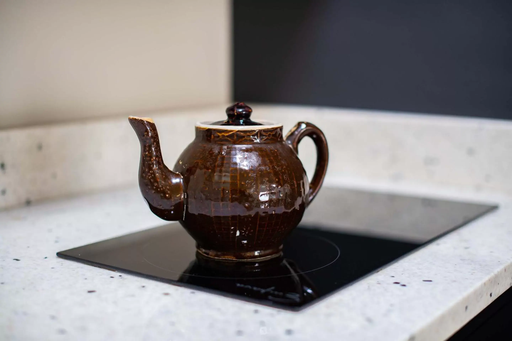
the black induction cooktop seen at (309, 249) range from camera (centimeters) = 95.7
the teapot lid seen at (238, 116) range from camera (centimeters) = 89.7
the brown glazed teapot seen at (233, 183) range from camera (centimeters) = 85.5
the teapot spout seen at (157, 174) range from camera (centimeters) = 86.7
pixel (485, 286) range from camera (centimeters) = 85.5
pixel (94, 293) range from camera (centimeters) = 81.3
